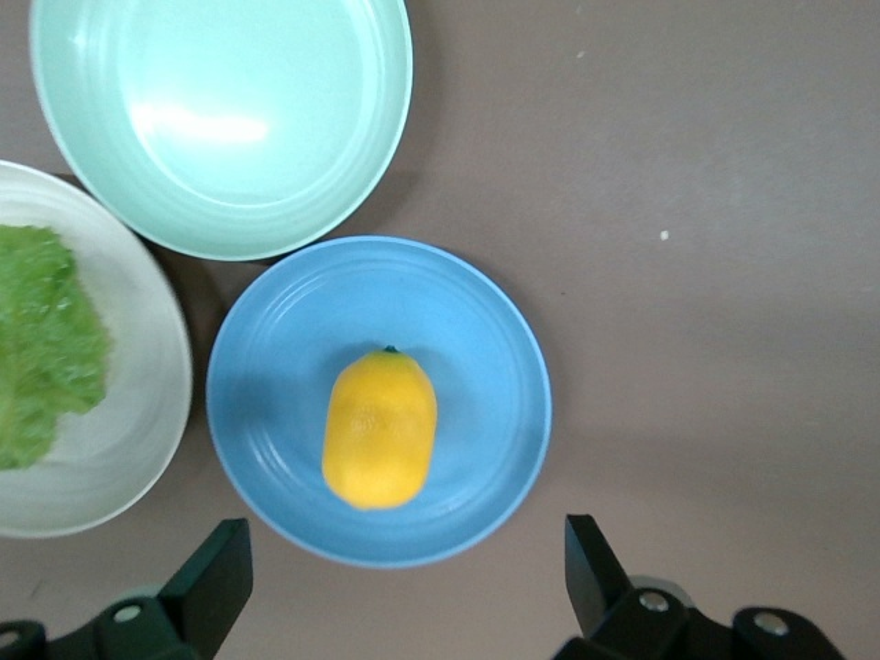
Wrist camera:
Prompt: how much left or right till im lined up with the lemon located at (382, 402)
Response: left by 1.9 cm

Prompt: how far is the blue plate located at (344, 299) off the gripper line vertically in the hand cam
(A) up by 6.2 cm (B) down by 6.2 cm
Response: A

Prompt: How far ahead of your fingertips is the lemon located at (382, 402), counting only the way the gripper faces?
(A) 21.5 cm (B) 5.4 cm (C) 10.8 cm (D) 42.6 cm
Response: C

Prompt: hmm, the blue plate located at (344, 299)... left of my hand or right?
(A) left (B) right
Response: A

Prompt: What distance along the pointing axis separates the jaws from the blue plate located at (344, 299)?
(A) 3.8 cm (B) 1.9 cm (C) 7.6 cm (D) 15.3 cm
Response: D

